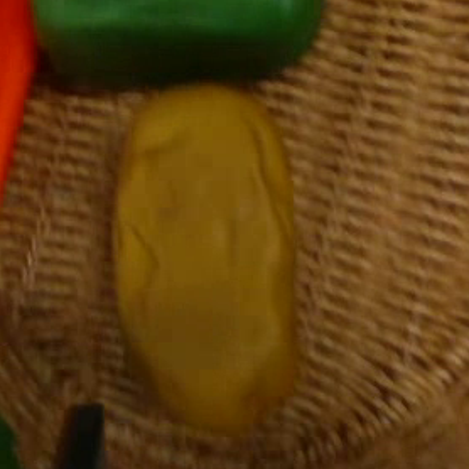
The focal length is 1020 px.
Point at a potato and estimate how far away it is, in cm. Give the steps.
Pixel: (208, 257)
Opposite edges: (203, 88), (203, 431)
Size in pixels = 431 - 88 = 343 px
True size ~ 9.1 cm
Distance from the camera = focal length * true size / size in pixels = 1020 * 9.1 / 343 = 27.1 cm
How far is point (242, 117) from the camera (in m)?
0.267
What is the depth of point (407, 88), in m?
0.305
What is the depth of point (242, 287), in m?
0.258
